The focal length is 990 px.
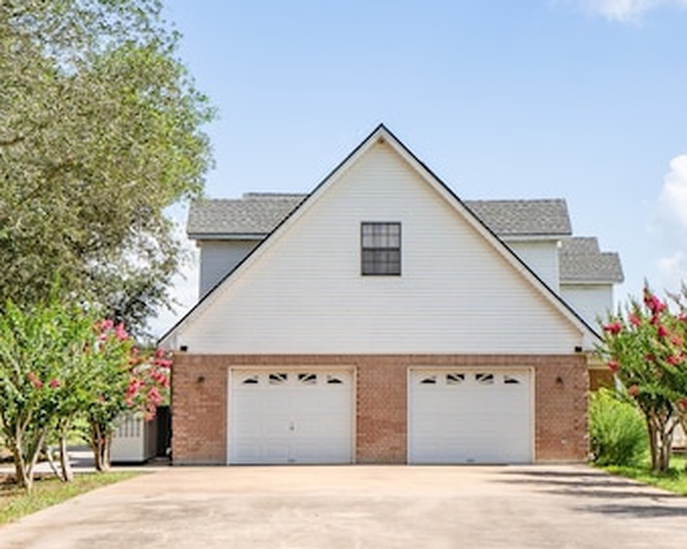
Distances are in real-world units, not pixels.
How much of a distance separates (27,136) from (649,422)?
14191 millimetres

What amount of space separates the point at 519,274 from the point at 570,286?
32.4ft

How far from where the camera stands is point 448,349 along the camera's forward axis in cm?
2449

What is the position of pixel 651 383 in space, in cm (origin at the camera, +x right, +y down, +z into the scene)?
(615, 219, 1946)

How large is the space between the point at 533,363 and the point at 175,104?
10.7 meters

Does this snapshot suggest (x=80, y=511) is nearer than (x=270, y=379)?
Yes

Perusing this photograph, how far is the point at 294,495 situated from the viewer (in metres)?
16.5

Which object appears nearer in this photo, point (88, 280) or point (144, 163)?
point (144, 163)

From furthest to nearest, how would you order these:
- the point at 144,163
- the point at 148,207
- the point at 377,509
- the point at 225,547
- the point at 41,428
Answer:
the point at 148,207
the point at 144,163
the point at 41,428
the point at 377,509
the point at 225,547

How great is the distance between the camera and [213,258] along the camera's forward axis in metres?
28.5

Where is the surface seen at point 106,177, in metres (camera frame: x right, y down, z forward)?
(-4.93, -2.02, 20.91)

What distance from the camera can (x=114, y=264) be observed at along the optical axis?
2737 cm

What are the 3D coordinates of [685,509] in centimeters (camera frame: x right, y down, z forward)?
(511, 351, 1447)

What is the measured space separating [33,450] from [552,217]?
17340mm

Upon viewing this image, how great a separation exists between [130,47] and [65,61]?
128 cm

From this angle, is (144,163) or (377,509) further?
(144,163)

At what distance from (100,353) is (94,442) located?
3.74 metres

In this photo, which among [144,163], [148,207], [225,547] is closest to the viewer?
[225,547]

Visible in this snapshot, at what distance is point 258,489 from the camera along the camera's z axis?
693 inches

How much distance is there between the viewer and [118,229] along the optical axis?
86.1 ft

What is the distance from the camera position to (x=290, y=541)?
11.2m

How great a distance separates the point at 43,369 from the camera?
1708 centimetres

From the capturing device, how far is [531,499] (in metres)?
15.8
